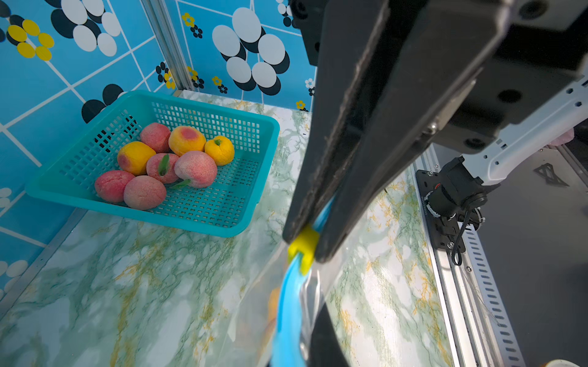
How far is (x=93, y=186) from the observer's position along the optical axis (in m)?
0.403

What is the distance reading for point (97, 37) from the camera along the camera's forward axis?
0.412 meters

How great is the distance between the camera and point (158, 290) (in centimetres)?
34.9

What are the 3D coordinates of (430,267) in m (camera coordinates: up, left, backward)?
(-0.184, -0.259, -0.422)

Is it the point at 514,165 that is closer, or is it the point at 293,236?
the point at 293,236

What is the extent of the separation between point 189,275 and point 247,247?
0.107m

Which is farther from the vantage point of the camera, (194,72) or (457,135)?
(194,72)

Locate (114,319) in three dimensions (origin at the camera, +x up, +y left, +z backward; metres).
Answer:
(-0.215, 0.297, -0.322)

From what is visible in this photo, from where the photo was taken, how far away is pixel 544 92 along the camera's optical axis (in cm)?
7.0

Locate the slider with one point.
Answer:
[304, 243]

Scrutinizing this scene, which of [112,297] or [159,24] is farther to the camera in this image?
[159,24]

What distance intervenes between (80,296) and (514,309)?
77.2cm

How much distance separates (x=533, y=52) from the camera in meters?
0.065

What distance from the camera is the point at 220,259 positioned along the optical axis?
0.387 metres

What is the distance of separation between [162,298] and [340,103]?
432 mm

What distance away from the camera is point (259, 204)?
0.461 metres

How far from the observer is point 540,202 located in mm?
556

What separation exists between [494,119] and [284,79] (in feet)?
2.107
